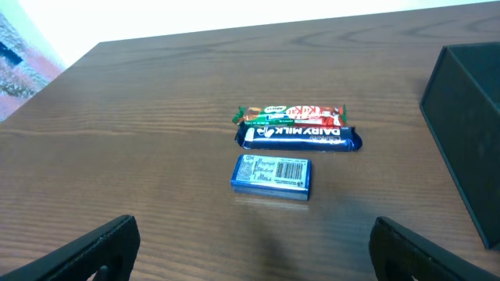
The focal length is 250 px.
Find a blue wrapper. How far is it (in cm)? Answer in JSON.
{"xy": [268, 176], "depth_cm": 25.0}
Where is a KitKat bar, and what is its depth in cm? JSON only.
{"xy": [302, 115], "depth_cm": 30.9}
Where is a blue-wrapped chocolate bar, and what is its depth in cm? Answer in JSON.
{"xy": [278, 137], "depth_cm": 29.4}
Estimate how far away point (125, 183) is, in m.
0.301
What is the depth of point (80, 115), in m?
0.423
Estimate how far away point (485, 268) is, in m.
0.189
